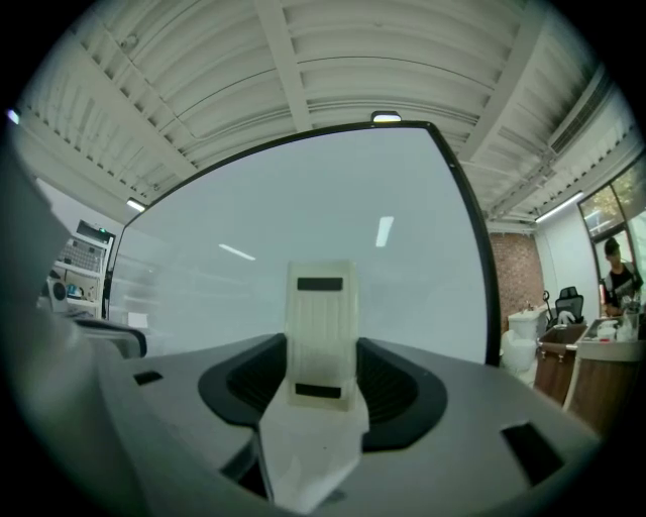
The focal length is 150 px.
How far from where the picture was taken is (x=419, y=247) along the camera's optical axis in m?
0.14

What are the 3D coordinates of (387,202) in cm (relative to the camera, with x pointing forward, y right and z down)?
(15.8, 7.4, -5.9)

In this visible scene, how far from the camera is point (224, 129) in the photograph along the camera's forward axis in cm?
110.4

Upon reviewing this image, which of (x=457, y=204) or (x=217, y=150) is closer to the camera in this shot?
(x=457, y=204)

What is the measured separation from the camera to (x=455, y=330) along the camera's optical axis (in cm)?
10.7

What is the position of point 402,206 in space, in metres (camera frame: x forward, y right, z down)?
(0.152, 0.089, -0.054)

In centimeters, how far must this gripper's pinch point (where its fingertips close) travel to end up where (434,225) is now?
15.5

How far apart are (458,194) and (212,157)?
7.255 ft

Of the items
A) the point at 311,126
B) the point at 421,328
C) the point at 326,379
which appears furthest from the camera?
the point at 311,126

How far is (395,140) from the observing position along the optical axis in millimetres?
182

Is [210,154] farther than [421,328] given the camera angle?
Yes

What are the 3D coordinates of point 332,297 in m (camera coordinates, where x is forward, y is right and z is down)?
(0.099, 0.008, 0.028)

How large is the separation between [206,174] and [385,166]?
0.36 m

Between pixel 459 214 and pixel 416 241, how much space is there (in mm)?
67

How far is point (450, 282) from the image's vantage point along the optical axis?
0.12 metres

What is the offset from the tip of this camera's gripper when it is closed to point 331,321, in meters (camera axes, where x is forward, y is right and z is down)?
(-0.011, 0.014, -0.009)

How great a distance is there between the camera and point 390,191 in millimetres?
161

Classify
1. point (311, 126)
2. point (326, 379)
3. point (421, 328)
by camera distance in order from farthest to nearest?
1. point (311, 126)
2. point (421, 328)
3. point (326, 379)

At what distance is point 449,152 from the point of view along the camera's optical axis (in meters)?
0.15

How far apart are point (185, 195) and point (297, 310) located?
396 millimetres

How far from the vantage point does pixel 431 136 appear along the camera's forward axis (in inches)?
6.65

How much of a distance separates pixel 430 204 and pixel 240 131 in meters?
1.81

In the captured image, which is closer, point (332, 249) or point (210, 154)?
point (332, 249)

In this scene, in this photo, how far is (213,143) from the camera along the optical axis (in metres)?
1.23

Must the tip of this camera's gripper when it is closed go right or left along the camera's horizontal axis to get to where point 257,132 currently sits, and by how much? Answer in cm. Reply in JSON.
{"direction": "left", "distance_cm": 62.2}

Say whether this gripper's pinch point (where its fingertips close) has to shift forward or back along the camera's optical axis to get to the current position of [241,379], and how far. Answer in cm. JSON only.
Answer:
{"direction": "back", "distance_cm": 5.3}

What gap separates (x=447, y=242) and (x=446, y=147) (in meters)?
0.16
